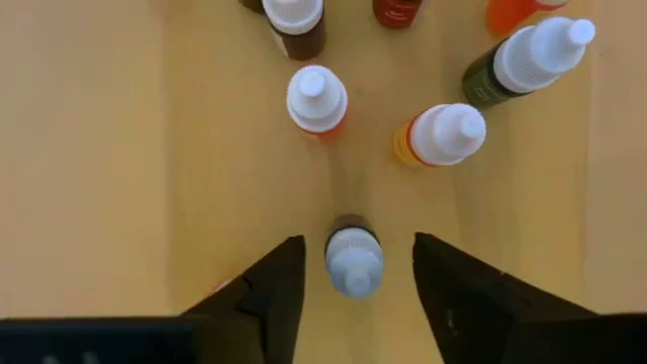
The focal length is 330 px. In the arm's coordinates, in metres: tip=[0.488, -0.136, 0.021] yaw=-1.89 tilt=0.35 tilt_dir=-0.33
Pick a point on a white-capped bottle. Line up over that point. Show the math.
White-capped bottle: at (353, 260)
Spot straight below the gripper: (356, 242)
Error right in the picture: about -0.003 m
Error up in the picture: about 0.000 m
Picture right, in the arm's axes = (cos(yaw), sin(yaw)) = (cos(-1.89), sin(-1.89)) = (-0.314, -0.949)
Picture up, in the arm's axes = (-sin(yaw), cos(yaw)) = (0.949, -0.314)
Move = error right * picture right + error up * picture up = -0.003 * (-0.314, -0.949) + 0.000 * (0.949, -0.314) = (0.001, 0.003) m
Goal = tip + move = (0.488, -0.136) + (0.001, 0.003) = (0.489, -0.133) m
Length of the move = sqrt(0.001^2 + 0.003^2) = 0.003 m
Lined up already (within 0.02 m)? 0.003 < 0.02, so yes
